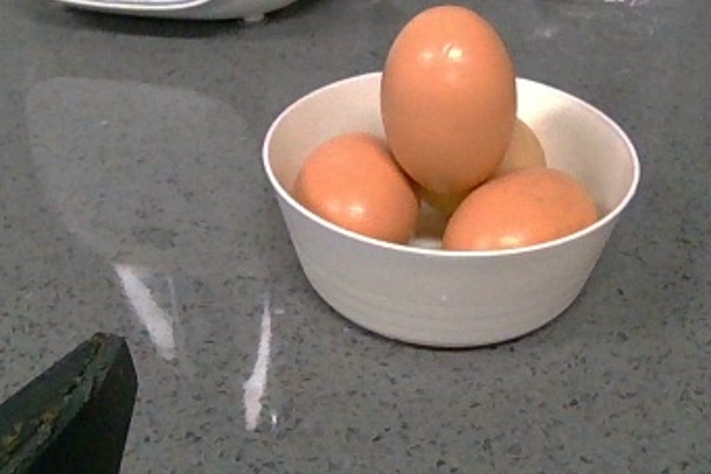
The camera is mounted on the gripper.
Prompt: Would a move to the left bring the gripper in line with the egg seen at 352,183?
Response: Yep.

Prompt: What forward advance puts the fingertips level with the bowl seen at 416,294? (Unit: centimeters) Roughly is fine.
Response: Still 11 cm.

Prompt: The egg seen at 352,183 is how far from the camera? (Unit: centimeters) Roughly is fine.
Response: 26 cm or so.

